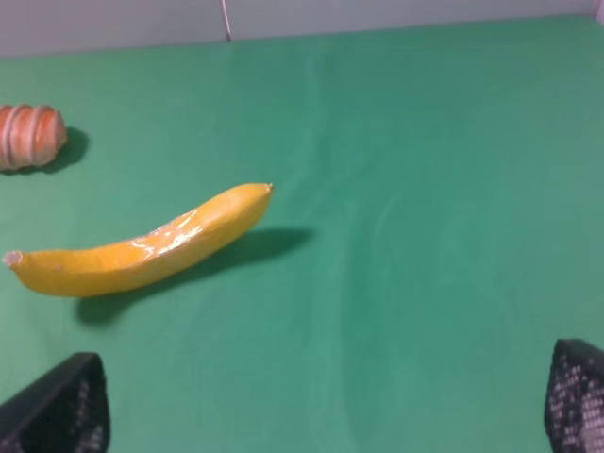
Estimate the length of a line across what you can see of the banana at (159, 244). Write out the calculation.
Physical span ~ 16.9 cm
Edges: (23, 284), (262, 215)
Apparent span = sqrt((262 - 23)**2 + (284 - 215)**2) = 249 px
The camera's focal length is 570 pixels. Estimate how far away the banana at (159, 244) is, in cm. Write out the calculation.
Distance = focal length * physical span / apparent span = 570 * 16.9 / 249 = 38.7 cm
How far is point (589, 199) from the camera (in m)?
0.47
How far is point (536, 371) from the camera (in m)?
0.38
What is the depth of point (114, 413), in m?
0.37
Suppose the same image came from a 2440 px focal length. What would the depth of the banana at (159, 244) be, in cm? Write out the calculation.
Distance = focal length * physical span / apparent span = 2440 * 16.9 / 249 = 165.6 cm
